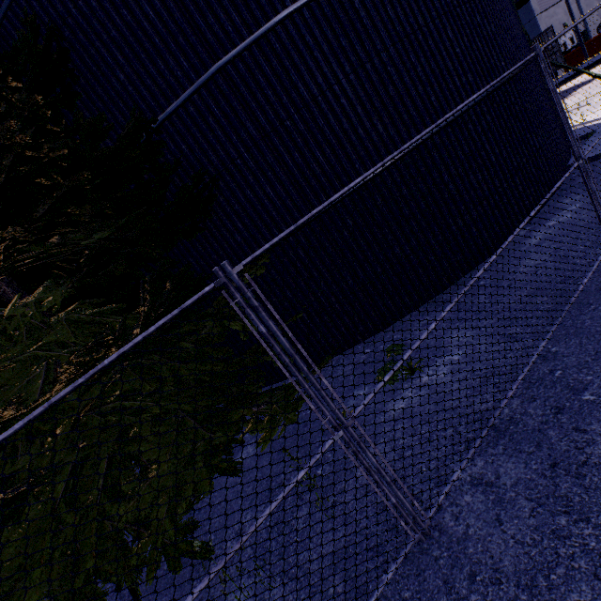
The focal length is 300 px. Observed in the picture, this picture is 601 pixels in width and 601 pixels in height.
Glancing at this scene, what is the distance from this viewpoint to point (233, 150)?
5801 mm

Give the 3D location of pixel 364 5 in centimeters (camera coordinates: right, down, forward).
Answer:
(117, -536, 545)

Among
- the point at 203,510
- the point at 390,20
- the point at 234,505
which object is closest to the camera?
the point at 234,505

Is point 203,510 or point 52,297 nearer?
point 52,297

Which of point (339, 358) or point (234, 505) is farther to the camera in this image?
point (339, 358)

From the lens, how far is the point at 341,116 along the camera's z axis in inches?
223

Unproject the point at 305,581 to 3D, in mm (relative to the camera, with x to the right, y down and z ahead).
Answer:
(55, 2987, 3191)

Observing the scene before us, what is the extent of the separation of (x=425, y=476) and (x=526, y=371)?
1740mm

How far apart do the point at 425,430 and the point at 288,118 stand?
5.69 m

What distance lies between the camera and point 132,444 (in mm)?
3951

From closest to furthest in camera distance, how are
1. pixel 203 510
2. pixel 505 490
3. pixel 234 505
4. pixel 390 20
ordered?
pixel 505 490 → pixel 234 505 → pixel 203 510 → pixel 390 20

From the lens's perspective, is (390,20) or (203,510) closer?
(203,510)

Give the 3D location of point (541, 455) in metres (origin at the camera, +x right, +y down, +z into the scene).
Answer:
(2.30, 1.49, 2.87)

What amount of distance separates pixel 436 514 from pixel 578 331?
9.37 ft

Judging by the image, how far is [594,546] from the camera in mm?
2191

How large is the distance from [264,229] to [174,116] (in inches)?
104

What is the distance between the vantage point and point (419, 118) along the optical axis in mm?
5945

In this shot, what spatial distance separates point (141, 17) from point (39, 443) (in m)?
6.80

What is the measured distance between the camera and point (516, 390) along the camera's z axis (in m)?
3.60

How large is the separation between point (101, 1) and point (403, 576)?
9159mm

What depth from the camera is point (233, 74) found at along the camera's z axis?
5.42 metres

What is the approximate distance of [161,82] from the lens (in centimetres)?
552

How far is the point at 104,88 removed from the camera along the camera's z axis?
5.70m
